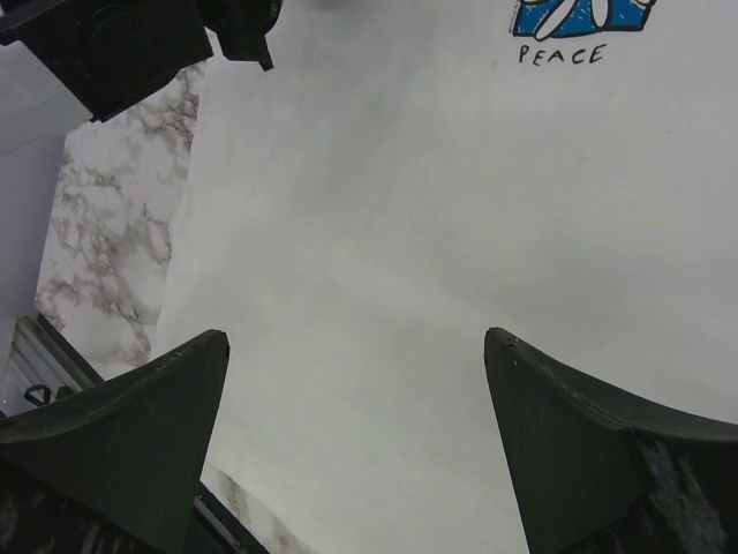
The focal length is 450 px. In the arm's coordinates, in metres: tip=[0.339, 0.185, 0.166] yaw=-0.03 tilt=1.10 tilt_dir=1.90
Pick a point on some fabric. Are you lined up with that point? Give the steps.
Fabric: pixel (442, 172)
Going straight down, the gripper lands at: (501, 334)
Error right in the picture: about -0.033 m
Error up in the picture: about 0.106 m
Picture right, in the arm's axes = (cos(yaw), sin(yaw)) = (cos(-0.03), sin(-0.03)) = (1.000, -0.030)
Picture up, in the arm's axes = (-sin(yaw), cos(yaw)) = (0.030, 1.000)
Move = error right * picture right + error up * picture up = -0.033 * (1.000, -0.030) + 0.106 * (0.030, 1.000) = (-0.030, 0.107) m
New position = tip + move = (0.339, 0.185) + (-0.030, 0.107) = (0.309, 0.292) m
Distance to move = sqrt((-0.030)^2 + 0.107^2) = 0.111 m
Lined up (within 0.02 m)? 0.111 >= 0.02, so no
